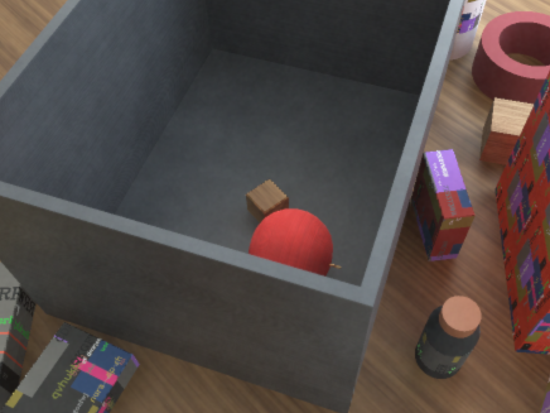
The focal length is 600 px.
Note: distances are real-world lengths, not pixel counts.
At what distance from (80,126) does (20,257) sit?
132 mm

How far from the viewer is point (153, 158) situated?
67.7 cm

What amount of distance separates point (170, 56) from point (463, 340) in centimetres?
42.9

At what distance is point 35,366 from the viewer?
0.518 m

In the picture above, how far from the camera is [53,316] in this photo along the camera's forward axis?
574mm

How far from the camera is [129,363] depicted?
521 millimetres

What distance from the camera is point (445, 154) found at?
57.1 centimetres

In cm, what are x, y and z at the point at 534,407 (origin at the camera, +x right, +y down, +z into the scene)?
(22.4, 17.3, 50.8)

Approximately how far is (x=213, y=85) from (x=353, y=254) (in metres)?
0.286

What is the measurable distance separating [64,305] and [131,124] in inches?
7.83

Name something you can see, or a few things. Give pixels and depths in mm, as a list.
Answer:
- block [502, 129]: 624 mm

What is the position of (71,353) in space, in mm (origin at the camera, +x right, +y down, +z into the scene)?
(-179, 128, 524)

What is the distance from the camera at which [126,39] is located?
574 mm

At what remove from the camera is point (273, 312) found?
1.260 feet

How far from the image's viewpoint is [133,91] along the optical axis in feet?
1.999
